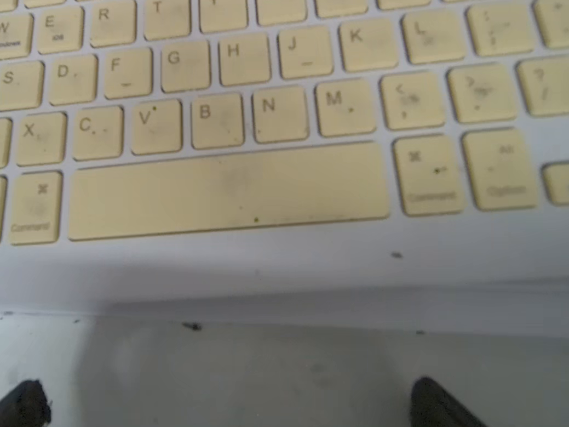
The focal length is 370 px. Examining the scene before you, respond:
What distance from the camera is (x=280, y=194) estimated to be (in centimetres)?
9.8

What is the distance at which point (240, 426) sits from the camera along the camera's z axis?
0.332 ft

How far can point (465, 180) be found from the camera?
0.10 m

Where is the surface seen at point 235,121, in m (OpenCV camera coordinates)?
(-0.014, -0.024, 0.101)

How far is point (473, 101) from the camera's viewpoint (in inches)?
4.09

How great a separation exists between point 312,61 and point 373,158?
3.1 cm

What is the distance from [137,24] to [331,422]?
0.397ft

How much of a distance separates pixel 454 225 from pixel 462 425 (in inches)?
1.58

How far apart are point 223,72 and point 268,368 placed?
79 mm

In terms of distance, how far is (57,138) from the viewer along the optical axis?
0.319 ft

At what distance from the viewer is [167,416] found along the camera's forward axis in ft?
0.33

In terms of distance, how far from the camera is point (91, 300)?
0.299 ft

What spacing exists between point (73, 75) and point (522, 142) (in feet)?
0.41

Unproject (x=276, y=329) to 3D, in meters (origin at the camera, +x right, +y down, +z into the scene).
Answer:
(-0.003, 0.030, 0.107)

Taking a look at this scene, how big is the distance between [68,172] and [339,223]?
7.6 centimetres

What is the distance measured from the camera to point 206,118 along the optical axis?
101 mm

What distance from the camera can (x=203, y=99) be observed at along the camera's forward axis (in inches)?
4.03

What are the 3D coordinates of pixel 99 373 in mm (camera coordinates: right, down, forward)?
(-53, 42, 101)
